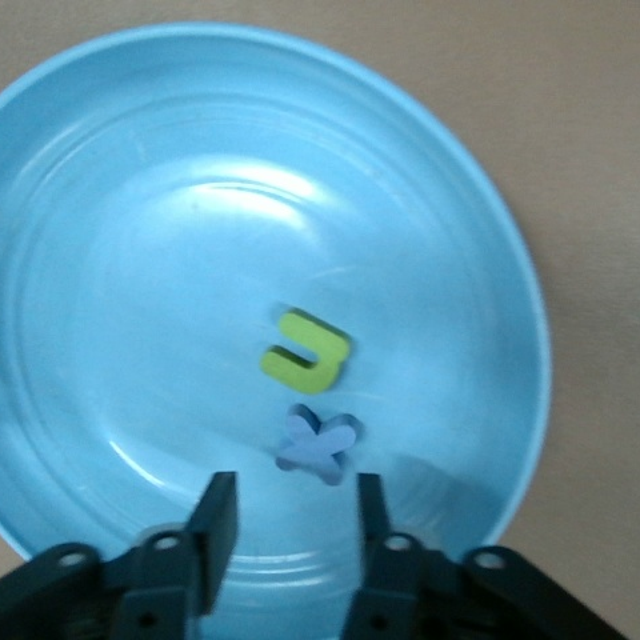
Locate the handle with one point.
Not in frame
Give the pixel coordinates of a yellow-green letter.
x=326, y=352
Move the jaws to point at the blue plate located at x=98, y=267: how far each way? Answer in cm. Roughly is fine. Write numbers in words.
Left: seven centimetres; up: eight centimetres
